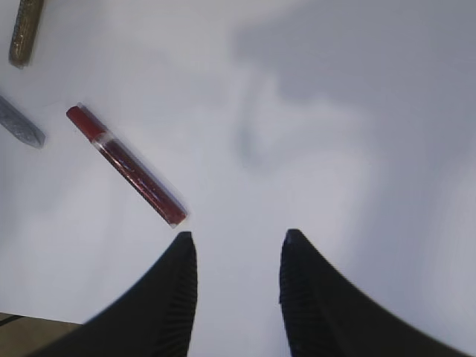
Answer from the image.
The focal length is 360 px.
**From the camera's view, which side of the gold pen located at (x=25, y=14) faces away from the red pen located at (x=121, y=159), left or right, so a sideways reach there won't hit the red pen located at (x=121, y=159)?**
left

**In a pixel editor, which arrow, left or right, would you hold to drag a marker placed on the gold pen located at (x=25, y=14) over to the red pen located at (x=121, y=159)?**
right

